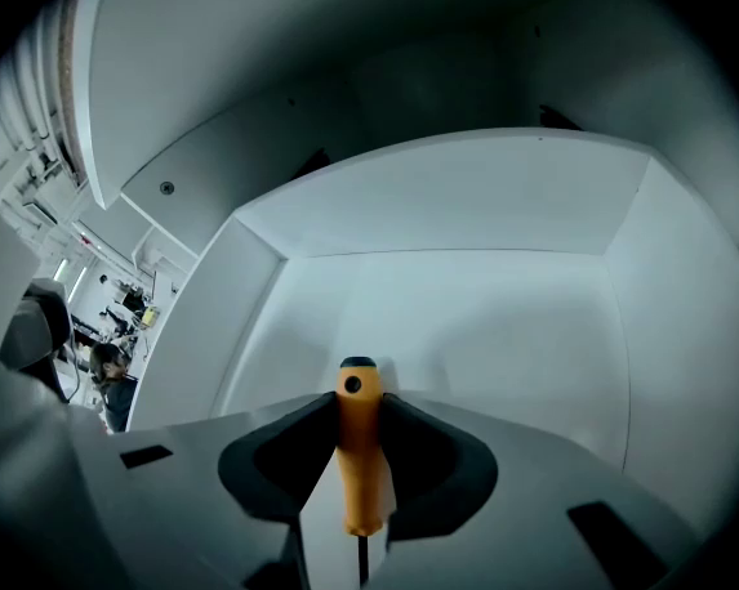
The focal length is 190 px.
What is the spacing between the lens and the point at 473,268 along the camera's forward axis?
126 millimetres

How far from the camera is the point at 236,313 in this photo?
182 mm

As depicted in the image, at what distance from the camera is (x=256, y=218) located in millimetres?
170

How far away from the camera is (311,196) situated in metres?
0.133

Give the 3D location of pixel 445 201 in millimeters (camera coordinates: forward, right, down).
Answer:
(108, 46, -57)

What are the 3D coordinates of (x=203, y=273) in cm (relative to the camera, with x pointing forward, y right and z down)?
(15.0, -15.8, -2.2)

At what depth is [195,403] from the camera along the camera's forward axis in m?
0.133

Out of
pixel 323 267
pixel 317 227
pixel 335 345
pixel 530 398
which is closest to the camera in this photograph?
pixel 530 398

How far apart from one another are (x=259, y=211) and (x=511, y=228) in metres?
0.203

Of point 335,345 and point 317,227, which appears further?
point 317,227

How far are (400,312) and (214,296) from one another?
0.177 m

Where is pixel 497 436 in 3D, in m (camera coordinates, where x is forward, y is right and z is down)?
(0.075, 0.066, 0.071)

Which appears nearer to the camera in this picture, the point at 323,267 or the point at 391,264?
the point at 391,264

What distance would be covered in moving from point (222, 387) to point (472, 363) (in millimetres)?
225

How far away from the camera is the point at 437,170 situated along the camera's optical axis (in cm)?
9.4

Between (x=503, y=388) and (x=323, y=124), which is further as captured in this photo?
(x=323, y=124)

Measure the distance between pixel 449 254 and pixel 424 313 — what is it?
1.98 inches

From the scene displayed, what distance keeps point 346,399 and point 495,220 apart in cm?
13.7

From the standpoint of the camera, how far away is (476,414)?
0.289 feet

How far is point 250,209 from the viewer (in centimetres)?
16.1

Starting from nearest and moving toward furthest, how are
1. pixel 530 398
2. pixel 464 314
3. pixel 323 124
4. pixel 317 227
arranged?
1. pixel 530 398
2. pixel 464 314
3. pixel 317 227
4. pixel 323 124

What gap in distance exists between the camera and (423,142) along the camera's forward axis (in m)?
0.088

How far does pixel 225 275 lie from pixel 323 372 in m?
0.143
